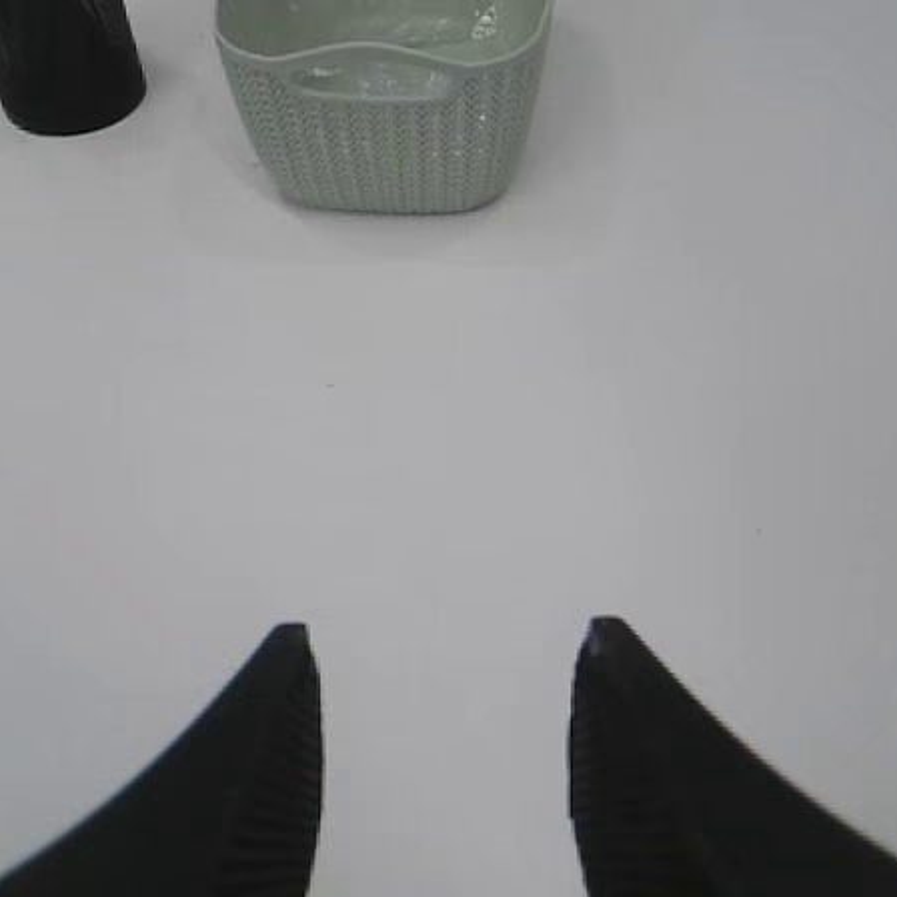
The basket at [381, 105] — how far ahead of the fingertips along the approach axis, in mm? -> That'd be 352 millimetres.
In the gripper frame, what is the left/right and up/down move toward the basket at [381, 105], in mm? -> 19 millimetres to the left and 30 millimetres up should do it.
